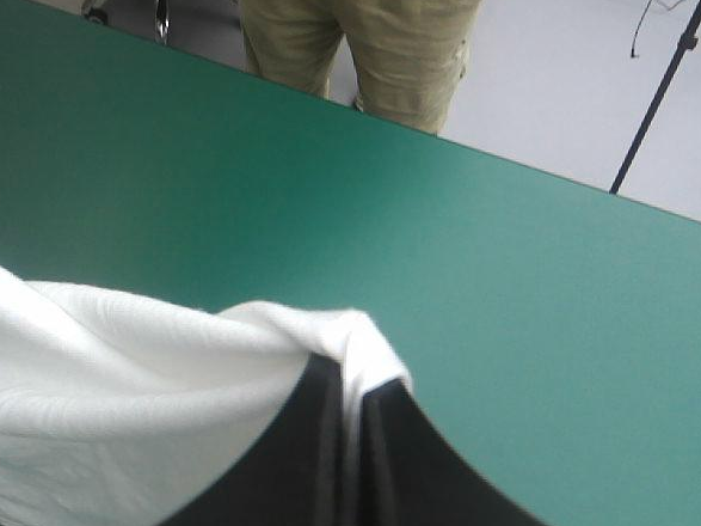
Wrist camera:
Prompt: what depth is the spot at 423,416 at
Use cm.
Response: Somewhere near 9.3 centimeters.

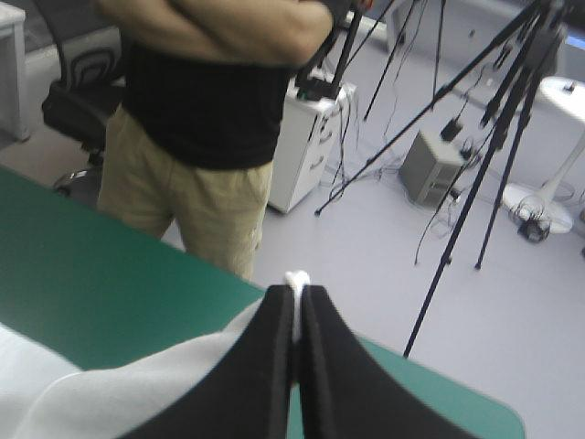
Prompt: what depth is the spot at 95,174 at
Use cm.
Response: Somewhere near 223.9 centimeters.

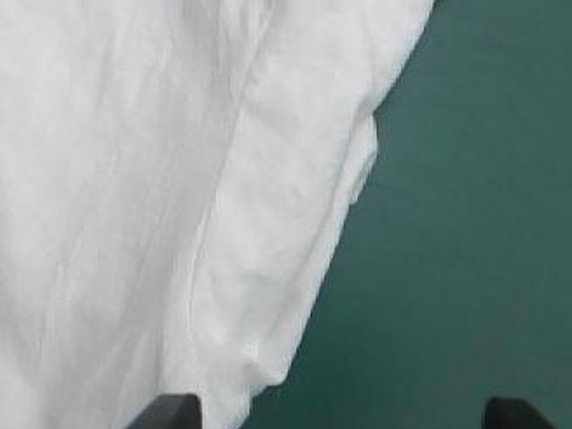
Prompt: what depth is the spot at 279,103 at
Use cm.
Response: Somewhere near 28.2 centimeters.

